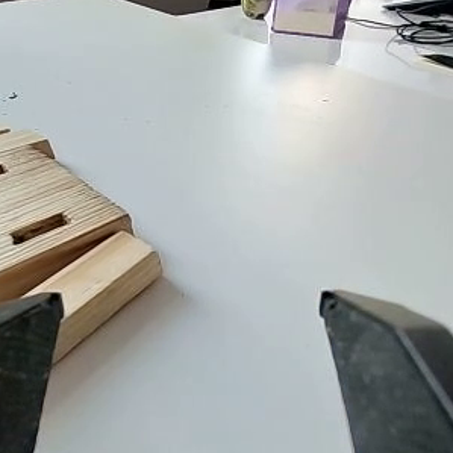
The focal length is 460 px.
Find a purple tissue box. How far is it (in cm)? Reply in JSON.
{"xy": [309, 8], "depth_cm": 68.4}
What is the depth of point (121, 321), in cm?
23.7
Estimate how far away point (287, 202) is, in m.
0.334
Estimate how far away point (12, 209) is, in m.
0.270
